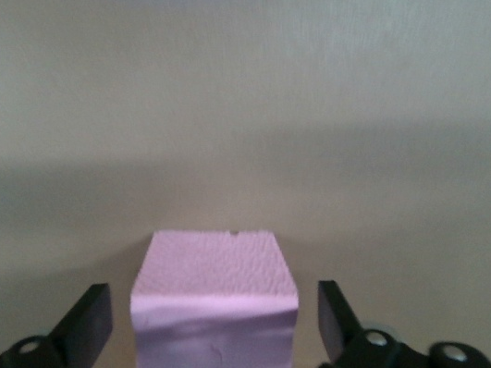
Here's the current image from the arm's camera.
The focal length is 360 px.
**Question:** Distance of the pink block from the lens? No need to be exact.
**Answer:** That's 13 cm.

